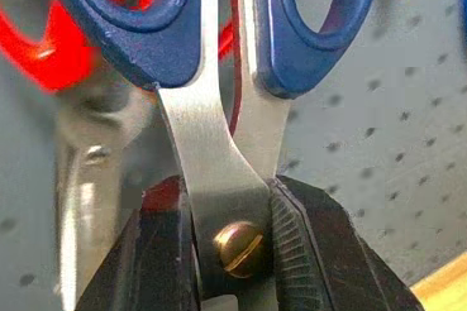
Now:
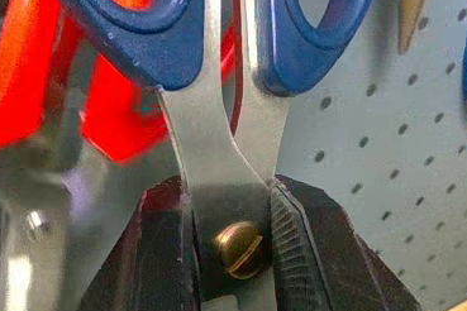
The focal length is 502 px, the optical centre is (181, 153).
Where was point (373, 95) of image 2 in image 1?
[380, 39]
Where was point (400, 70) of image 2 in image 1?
[404, 13]
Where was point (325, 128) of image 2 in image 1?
[339, 72]
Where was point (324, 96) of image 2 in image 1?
hidden
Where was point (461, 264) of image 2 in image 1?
out of view
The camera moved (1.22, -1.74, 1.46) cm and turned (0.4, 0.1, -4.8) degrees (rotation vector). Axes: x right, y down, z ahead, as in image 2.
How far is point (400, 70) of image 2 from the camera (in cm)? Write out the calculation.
Same point in image 1: (404, 13)
Lens distortion: small
Corrected for the turn = (404, 13) rotated by (-0.4, -0.1, 4.8) degrees = (413, 36)
Shift in y = 36 - 70 = -34 px
Pixels from centre = 36 - 153 = -117 px
Depth = (focal length · move down - pixels from centre · move ahead) / shift = (502 · (-1.74) - (-117) · 1.46) / (-34) = (-873.48 - (-170.82)) / (-34) = -702.66 / (-34) = 20.7 cm
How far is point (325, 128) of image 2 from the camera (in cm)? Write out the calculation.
Same point in image 1: (339, 72)
Lens distortion: small
Corrected for the turn = (339, 72) rotated by (-0.4, -0.1, 4.8) degrees = (344, 89)
Shift in y = 89 - 128 = -39 px
Pixels from centre = 89 - 153 = -64 px
Depth = (focal length · move down - pixels from centre · move ahead) / shift = (502 · (-1.74) - (-64) · 1.46) / (-39) = (-873.48 - (-93.44)) / (-39) = -780.04 / (-39) = 20.0 cm
